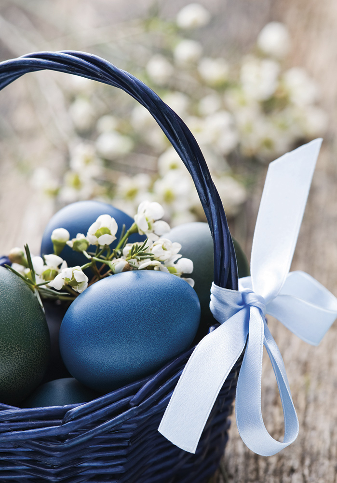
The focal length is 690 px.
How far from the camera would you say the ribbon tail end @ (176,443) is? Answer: ~235 mm.
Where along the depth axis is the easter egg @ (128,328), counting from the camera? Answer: ~245 mm.
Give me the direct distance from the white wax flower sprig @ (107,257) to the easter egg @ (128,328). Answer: ~38 mm.
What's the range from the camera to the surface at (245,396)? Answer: ~247 mm.
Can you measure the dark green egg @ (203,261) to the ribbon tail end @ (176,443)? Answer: ~77 mm.
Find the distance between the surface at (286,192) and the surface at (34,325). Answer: ~111 mm.
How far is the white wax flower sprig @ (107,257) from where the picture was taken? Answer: ~273 mm.
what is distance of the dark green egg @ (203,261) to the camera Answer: ~282 mm.
